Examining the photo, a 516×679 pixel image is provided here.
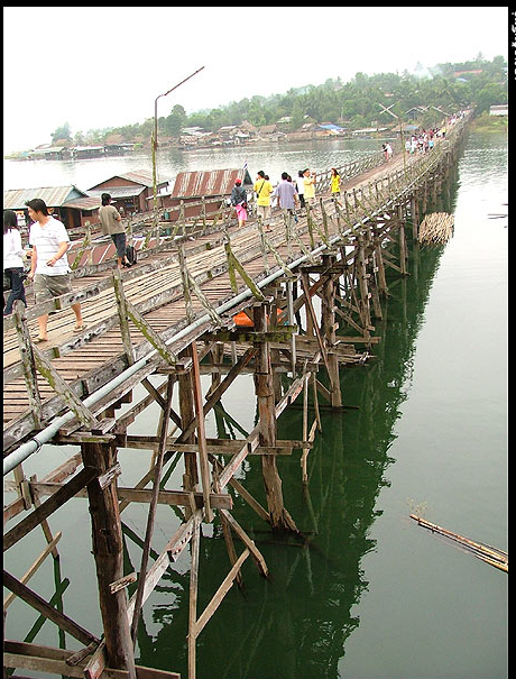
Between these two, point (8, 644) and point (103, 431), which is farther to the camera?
point (8, 644)

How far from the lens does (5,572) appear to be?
5.58 meters

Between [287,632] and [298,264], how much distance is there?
19.4ft

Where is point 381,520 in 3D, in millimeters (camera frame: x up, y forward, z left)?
(-2961, 10716, -2033)

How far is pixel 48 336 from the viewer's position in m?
6.99

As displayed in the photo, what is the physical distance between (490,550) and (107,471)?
254 inches

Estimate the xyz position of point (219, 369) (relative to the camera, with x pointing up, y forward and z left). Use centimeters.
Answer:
(-55, 1185, 70)

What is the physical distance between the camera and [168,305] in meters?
8.27

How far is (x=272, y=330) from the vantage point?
9.61 m

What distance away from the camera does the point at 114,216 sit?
1050cm

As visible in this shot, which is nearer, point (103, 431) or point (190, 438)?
point (103, 431)

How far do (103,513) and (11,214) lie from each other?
414cm

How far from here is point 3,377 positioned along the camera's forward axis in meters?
4.44

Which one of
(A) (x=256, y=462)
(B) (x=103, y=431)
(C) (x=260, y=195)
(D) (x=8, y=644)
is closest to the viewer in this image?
(B) (x=103, y=431)

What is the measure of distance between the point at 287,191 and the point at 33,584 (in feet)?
32.5

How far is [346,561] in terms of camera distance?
9696mm

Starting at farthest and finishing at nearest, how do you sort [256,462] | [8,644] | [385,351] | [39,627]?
[385,351]
[256,462]
[39,627]
[8,644]

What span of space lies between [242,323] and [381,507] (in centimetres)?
451

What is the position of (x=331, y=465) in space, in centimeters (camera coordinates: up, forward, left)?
(-242, 1258, -141)

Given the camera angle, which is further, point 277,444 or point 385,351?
point 385,351

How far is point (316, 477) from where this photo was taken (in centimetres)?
1221

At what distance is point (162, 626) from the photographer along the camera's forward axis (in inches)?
341

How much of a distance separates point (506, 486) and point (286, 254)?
5698 mm
